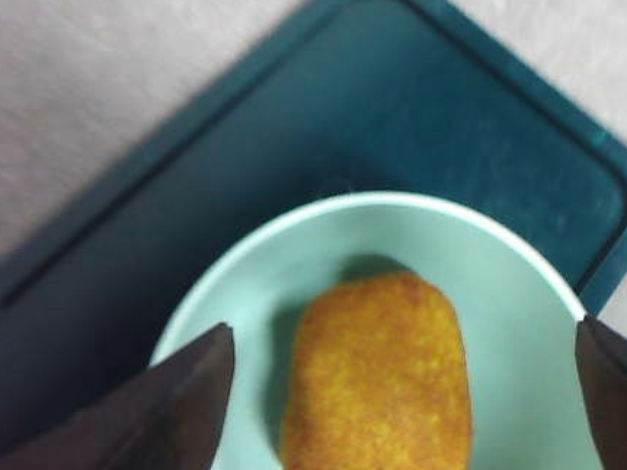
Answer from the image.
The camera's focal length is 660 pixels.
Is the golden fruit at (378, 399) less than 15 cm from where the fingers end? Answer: yes
